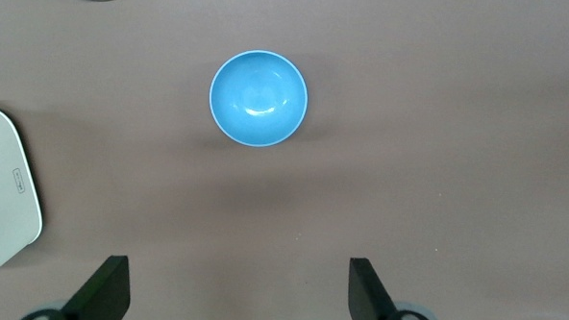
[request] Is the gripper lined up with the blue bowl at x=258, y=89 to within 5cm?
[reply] no
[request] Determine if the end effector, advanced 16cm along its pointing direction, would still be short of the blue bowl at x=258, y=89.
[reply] yes
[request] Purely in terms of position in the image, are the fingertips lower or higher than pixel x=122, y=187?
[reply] lower
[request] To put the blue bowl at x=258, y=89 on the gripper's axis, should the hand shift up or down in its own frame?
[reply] up
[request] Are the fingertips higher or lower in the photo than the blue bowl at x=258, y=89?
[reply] lower
